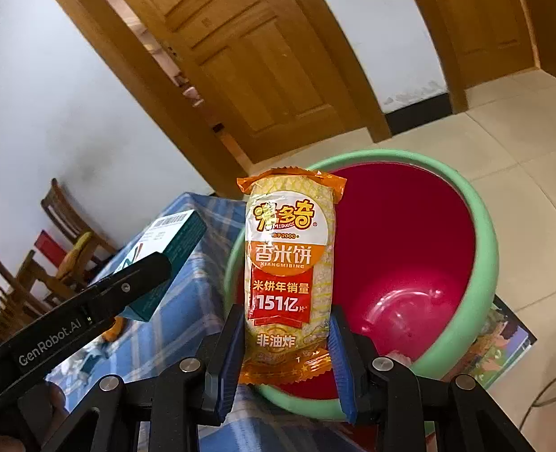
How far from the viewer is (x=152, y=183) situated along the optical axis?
5.070 feet

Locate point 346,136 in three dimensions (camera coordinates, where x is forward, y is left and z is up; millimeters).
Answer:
(1443, -376, 498)

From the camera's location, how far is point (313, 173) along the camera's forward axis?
126 mm

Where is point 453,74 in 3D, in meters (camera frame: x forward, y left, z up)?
(0.940, -0.789, 0.712)

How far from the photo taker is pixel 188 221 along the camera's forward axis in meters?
0.19

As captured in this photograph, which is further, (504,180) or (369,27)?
(369,27)

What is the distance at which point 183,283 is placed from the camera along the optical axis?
27.1 centimetres

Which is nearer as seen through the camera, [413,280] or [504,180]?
[413,280]

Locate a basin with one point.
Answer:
[481,257]

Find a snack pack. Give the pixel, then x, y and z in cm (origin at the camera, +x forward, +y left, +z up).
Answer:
(289,275), at (10.8, -0.4, -1.9)

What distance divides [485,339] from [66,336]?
17.53 inches

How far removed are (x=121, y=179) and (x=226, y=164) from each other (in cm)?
68.6

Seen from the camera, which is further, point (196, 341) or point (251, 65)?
point (251, 65)

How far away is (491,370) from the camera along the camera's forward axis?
0.25 m

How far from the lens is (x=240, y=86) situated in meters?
1.43

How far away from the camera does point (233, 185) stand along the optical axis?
156.2cm

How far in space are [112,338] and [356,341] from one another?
1.015ft

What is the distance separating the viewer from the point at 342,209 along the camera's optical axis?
315mm

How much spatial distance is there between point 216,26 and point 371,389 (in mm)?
1593
